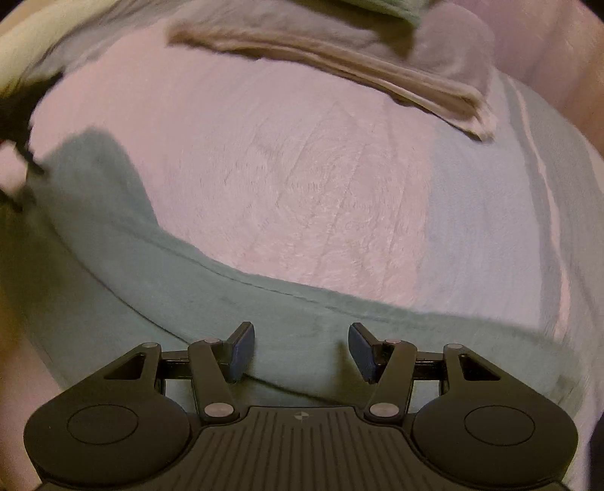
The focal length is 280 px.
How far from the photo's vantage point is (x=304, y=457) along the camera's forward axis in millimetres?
45

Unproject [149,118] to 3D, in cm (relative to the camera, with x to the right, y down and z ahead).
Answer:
(-22.6, -21.2, 34.5)

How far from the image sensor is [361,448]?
4.6cm

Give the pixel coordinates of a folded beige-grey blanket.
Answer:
[339,64]

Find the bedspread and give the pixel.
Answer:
[490,211]

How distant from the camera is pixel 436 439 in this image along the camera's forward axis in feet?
0.146

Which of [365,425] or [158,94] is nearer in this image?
[365,425]

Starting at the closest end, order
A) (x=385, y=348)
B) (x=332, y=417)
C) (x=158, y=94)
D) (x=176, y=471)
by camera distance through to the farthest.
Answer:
(x=176, y=471) < (x=332, y=417) < (x=385, y=348) < (x=158, y=94)

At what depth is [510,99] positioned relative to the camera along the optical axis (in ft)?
1.722

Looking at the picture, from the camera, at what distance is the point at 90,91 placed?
0.381 meters

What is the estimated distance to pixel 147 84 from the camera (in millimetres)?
383

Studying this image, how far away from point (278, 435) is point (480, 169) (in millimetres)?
492

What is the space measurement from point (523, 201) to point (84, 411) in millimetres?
568

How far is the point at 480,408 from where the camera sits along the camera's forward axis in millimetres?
50

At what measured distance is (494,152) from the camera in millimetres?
406

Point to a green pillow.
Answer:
(377, 7)

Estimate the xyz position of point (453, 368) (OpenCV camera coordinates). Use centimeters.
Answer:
(4.8, 3.4, 7.0)

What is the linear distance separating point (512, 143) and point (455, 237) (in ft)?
1.187

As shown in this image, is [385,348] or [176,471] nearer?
[176,471]

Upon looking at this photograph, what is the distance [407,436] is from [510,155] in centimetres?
59.9
